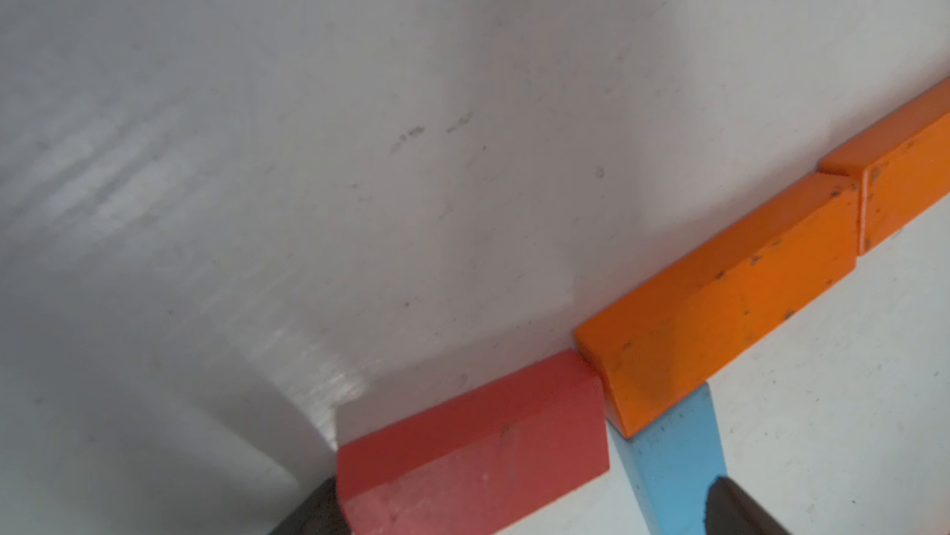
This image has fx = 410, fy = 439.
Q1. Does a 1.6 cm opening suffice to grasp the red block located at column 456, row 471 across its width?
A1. no

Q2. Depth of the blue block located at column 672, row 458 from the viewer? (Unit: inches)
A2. 4.7 in

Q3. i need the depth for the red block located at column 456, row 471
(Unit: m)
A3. 0.090 m

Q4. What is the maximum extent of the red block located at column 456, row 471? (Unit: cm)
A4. 6.1 cm

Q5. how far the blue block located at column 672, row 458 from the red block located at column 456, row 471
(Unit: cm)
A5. 6.7 cm

